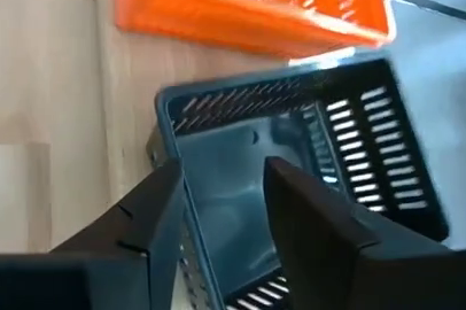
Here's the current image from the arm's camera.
the black basket at (315, 139) sideways correction (mm; count right as positive): 69
the black basket at (315, 139) offset from the jaw tips along pointing direction (mm): 130
